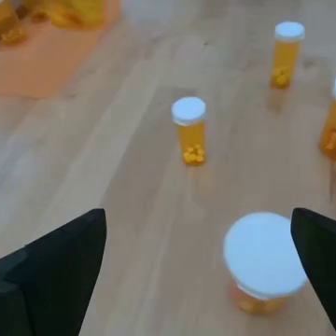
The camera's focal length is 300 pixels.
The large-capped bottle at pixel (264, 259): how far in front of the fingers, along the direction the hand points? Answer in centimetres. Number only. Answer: 3.2
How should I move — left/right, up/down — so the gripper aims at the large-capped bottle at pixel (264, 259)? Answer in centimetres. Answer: 3.6 right and 3.9 down
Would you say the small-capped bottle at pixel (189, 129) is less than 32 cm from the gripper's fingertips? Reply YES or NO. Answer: YES.
